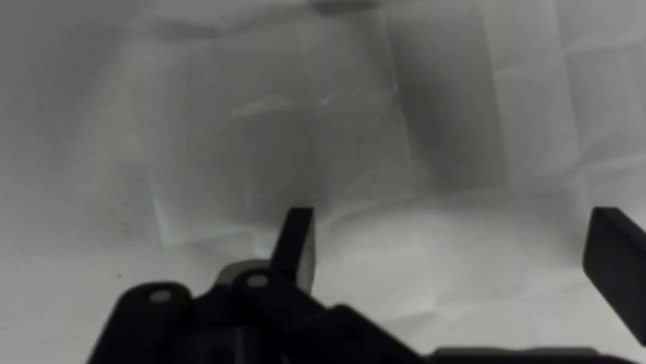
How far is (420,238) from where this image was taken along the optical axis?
16.2 centimetres

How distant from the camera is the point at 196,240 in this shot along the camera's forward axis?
0.160 meters

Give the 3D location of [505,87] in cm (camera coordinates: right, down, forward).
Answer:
(5.4, -2.8, 15.8)

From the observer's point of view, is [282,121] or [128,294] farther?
[282,121]

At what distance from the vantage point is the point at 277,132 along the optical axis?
15.8cm

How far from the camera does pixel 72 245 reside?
15.9 centimetres

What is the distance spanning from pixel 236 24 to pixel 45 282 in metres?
0.092

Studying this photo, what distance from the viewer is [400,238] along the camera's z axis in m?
0.162

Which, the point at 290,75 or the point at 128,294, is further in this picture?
the point at 290,75

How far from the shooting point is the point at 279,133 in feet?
0.518

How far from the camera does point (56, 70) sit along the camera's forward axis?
15.4cm

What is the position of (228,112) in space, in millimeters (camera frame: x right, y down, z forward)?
(-27, -20, 156)

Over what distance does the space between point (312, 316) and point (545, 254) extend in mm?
95

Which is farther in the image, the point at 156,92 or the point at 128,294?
the point at 156,92

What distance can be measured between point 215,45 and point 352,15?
4.0cm

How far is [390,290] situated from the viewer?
0.164m

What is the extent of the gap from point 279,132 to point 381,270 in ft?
0.168

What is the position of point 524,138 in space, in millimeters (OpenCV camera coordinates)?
(60, -13, 160)

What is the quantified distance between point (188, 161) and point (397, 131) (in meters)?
0.061

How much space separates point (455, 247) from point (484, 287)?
16 millimetres

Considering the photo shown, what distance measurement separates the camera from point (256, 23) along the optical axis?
15.4cm
